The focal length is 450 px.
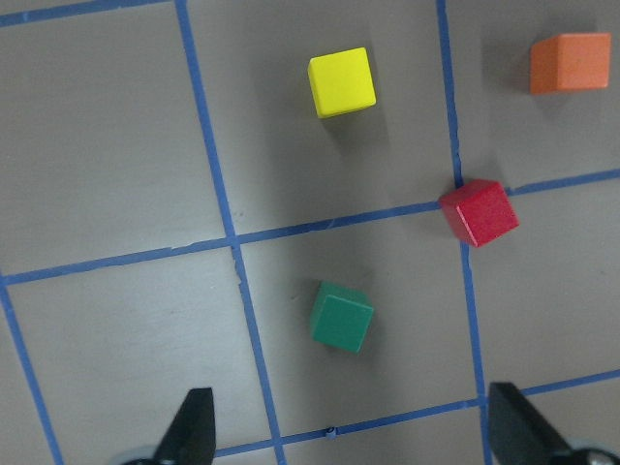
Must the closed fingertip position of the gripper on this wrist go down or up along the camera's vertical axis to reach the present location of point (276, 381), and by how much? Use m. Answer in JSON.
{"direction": "down", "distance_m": 0.112}

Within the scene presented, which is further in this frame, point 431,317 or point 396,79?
point 431,317

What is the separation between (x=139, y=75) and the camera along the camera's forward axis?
1.452ft

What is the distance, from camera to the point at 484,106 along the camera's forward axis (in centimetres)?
46.8

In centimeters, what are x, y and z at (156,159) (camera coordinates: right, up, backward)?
(-16.1, 7.4, -45.8)

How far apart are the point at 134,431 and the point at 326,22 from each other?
49.1 cm

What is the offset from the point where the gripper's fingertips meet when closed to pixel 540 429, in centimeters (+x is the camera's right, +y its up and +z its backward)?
(4.6, 0.7, 4.5)

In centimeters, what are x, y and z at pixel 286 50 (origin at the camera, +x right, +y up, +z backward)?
(-2.8, 18.0, -44.7)

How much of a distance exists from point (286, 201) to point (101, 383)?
0.289m

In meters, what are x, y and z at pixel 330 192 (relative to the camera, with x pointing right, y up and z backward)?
(0.018, 0.042, -0.475)

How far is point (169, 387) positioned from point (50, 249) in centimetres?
19.6

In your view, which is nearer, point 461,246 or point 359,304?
point 359,304

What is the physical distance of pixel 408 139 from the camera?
1.541 feet

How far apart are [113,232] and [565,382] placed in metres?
0.542

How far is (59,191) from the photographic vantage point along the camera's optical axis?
1.502ft

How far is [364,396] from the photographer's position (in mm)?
520

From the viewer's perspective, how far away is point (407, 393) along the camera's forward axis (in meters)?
0.522

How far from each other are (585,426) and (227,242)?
48.5cm

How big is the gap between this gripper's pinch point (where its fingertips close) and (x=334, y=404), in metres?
0.386

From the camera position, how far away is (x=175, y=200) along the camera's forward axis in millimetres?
467

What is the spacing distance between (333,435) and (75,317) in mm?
320

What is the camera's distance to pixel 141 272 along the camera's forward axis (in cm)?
47.8

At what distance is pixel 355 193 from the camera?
0.477 metres

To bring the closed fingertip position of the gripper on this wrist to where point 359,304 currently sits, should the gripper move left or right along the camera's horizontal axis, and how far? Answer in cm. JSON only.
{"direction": "right", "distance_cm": 3.4}

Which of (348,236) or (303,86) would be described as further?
(348,236)
